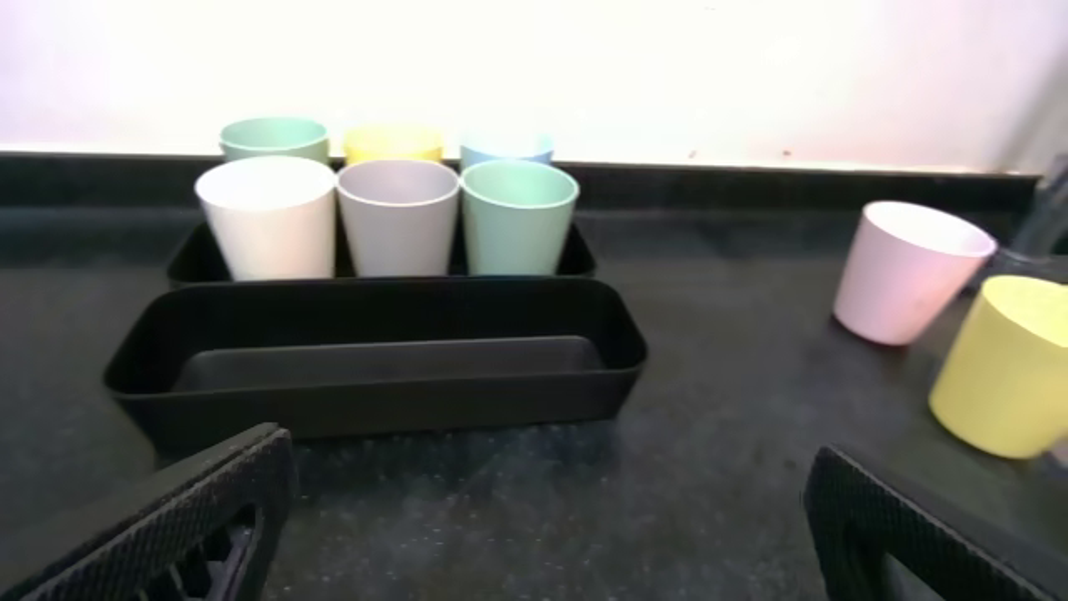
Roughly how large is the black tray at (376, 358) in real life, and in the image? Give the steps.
Real span ~ 27.3 cm
Edges: (105, 374), (639, 333)
Span in pixels = sqrt((639 - 105)**2 + (374 - 333)**2) = 536 px
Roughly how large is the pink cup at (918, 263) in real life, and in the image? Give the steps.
Real span ~ 10.8 cm
Edges: (893, 344), (935, 210)
Span in pixels = sqrt((935 - 893)**2 + (344 - 210)**2) = 140 px
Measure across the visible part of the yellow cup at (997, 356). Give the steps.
Real span ~ 10.7 cm
Edges: (997, 276), (997, 454)
Span in pixels = 454 - 276 = 178 px
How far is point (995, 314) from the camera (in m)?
0.297
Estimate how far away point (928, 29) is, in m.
0.532
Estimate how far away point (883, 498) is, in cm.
7.9
